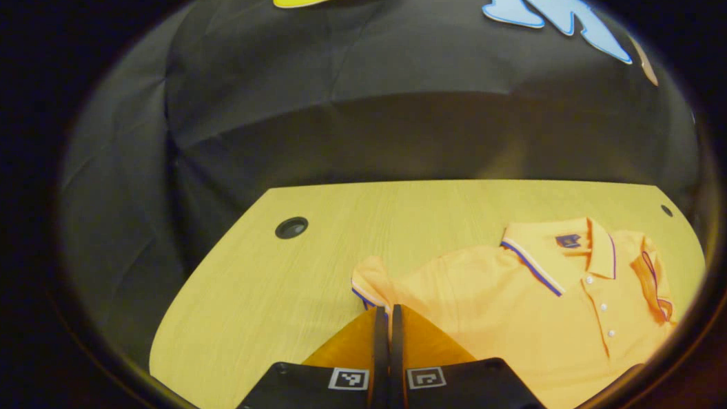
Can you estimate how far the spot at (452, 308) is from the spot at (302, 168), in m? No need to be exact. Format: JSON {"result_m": 0.42}
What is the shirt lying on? The shirt is lying on a wooden table.
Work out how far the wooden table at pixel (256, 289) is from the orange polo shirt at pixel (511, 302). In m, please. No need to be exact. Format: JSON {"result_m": 0.28}
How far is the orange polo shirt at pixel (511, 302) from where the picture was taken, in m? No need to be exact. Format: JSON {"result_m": 0.16}
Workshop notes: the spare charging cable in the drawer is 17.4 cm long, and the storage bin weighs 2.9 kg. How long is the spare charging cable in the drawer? 17.4 cm
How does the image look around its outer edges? Dark, with fisheye-style vignetting.
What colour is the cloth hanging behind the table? The cloth behind the table is black.
